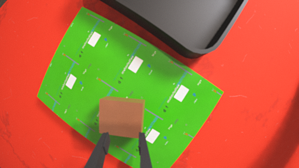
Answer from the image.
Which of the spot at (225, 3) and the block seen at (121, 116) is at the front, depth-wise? The block seen at (121, 116).
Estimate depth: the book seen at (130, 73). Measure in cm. 14.6 cm.
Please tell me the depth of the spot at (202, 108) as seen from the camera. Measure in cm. 14.4 cm.
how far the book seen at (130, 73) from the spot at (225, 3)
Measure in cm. 14.0 cm.
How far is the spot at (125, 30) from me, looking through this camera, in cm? 14.4 cm.
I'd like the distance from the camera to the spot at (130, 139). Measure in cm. 14.9 cm.
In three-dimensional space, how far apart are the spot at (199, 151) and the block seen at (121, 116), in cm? 10.5 cm.
